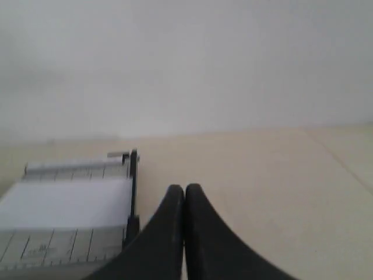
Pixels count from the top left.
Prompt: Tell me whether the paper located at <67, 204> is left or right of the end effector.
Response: Left.

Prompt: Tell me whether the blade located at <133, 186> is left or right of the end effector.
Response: Left.

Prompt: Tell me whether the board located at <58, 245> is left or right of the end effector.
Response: Left.

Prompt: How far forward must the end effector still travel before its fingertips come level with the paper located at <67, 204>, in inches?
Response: Roughly 10.2 inches.

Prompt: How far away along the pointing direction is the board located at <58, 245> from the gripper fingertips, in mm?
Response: Roughly 183 millimetres.

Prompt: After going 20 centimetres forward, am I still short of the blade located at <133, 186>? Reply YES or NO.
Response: YES.

